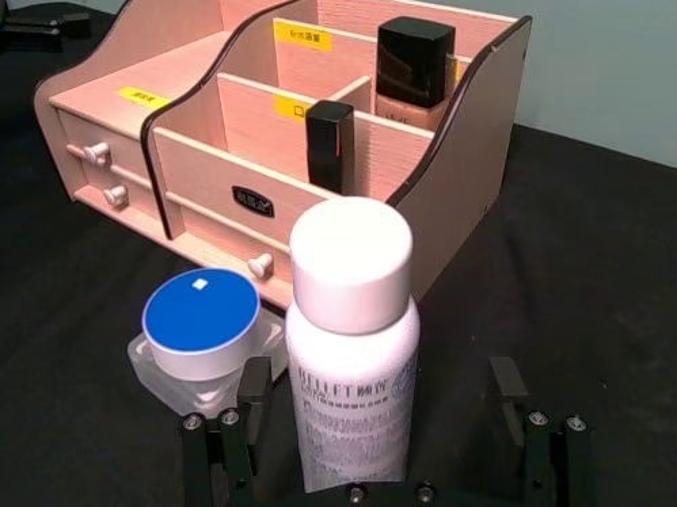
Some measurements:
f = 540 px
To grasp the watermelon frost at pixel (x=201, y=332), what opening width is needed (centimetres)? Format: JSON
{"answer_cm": 5.0}
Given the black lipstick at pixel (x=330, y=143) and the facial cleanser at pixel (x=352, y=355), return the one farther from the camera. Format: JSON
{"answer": "black lipstick"}
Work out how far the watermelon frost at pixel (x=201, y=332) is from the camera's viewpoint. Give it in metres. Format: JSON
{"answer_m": 0.235}
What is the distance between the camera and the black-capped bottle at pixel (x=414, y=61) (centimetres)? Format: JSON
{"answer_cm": 28.7}
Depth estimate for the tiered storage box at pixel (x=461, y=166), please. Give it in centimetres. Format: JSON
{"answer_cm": 30.5}
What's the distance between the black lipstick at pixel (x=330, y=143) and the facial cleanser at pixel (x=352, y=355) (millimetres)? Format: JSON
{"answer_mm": 132}
